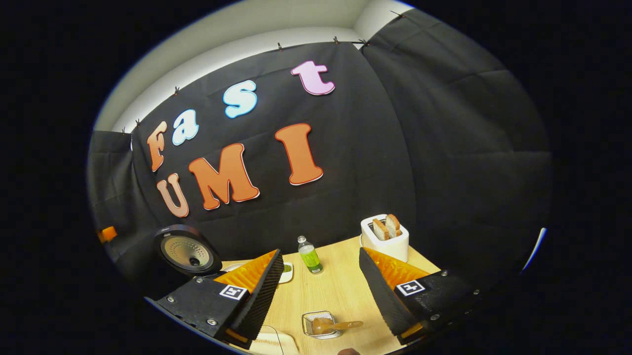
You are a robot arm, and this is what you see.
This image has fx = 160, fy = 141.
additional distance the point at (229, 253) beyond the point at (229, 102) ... 5 in
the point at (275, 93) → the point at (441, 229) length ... 45 in
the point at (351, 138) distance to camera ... 28 in
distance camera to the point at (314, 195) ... 29 in
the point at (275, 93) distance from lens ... 25 in
